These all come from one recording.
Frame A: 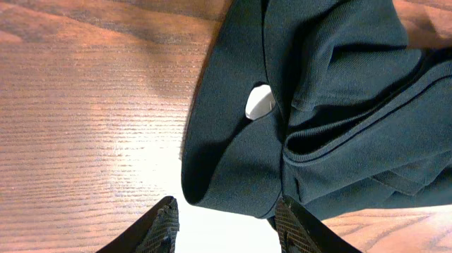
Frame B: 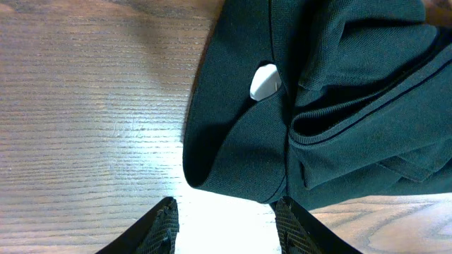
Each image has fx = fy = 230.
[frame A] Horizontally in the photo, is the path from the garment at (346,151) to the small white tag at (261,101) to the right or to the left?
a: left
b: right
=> a
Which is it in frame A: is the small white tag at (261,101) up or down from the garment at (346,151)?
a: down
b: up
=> b
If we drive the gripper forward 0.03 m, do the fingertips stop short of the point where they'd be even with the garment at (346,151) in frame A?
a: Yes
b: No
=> a
